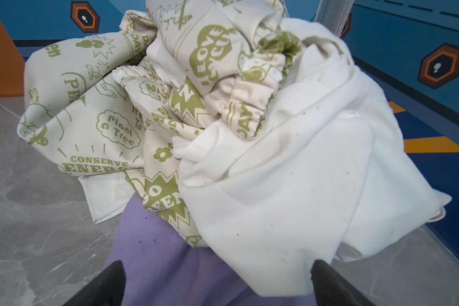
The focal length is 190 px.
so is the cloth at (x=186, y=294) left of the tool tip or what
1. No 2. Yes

2

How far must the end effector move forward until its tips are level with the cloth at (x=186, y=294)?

24 millimetres

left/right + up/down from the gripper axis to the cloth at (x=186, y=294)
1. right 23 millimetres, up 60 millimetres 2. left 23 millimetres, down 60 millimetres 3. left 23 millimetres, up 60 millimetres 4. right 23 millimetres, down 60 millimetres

2

